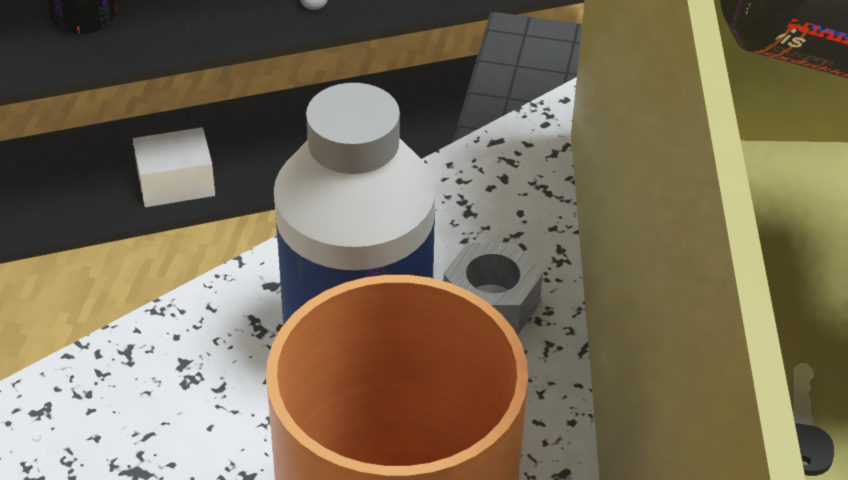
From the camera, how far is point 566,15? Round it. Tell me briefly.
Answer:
The distance between the lens and point 566,15 is 209 cm.
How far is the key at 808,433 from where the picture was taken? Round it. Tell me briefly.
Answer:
In camera coordinates, the key at 808,433 has a depth of 57 cm.
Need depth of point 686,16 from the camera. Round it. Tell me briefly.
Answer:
The distance from the camera to point 686,16 is 40 cm.
